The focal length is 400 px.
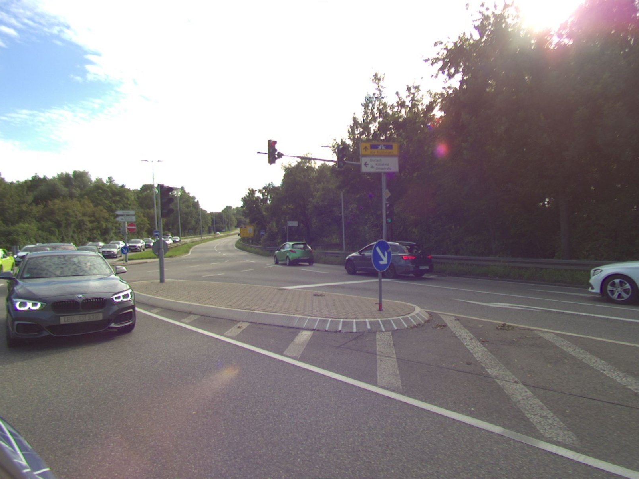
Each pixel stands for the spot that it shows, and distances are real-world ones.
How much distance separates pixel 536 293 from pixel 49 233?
68.2m

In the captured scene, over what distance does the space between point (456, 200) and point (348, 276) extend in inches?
458

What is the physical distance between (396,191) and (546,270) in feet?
35.5

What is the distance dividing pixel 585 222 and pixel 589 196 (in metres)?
1.10

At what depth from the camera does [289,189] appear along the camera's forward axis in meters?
42.2

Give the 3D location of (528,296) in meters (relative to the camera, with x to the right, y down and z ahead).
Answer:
(5.38, 1.43, 10.14)

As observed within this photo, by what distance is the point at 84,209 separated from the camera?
3147 inches

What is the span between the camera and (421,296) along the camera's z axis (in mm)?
10464

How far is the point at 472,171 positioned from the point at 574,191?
5.59 metres

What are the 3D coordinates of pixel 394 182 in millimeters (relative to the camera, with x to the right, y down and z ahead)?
(5056, -3715, 26569)

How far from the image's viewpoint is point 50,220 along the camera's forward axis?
2499 inches

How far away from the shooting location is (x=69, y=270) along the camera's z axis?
342 inches

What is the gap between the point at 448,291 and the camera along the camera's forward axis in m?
11.3

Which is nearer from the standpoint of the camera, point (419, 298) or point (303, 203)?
point (419, 298)

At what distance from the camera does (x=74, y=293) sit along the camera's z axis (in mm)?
6605

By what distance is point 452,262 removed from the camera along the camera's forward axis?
56.0 ft

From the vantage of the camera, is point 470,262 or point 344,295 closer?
point 344,295

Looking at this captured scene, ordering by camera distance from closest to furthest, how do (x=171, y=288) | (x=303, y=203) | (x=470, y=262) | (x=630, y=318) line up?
(x=630, y=318), (x=171, y=288), (x=470, y=262), (x=303, y=203)

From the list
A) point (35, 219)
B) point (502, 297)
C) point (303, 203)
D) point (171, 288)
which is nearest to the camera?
point (502, 297)

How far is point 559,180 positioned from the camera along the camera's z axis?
16.1 meters

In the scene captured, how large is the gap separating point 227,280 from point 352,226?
57.6ft

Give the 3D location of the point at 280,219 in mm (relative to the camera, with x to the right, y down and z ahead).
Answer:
(-4350, -2221, 44835)

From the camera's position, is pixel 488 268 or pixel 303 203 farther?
pixel 303 203
